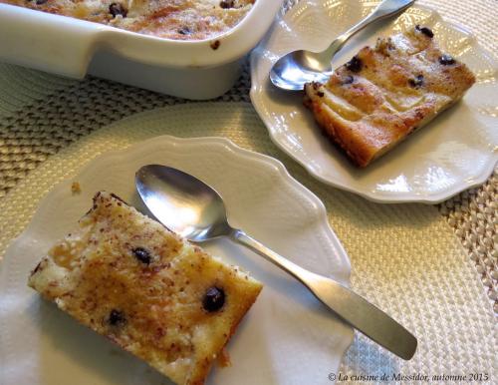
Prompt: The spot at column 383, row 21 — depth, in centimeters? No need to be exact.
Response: Its depth is about 48 cm.

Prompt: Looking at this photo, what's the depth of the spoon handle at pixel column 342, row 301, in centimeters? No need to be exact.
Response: Its depth is about 35 cm.

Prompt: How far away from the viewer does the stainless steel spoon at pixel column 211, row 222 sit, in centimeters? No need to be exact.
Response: Around 38 cm.

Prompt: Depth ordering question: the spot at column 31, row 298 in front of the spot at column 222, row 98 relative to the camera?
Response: Yes.

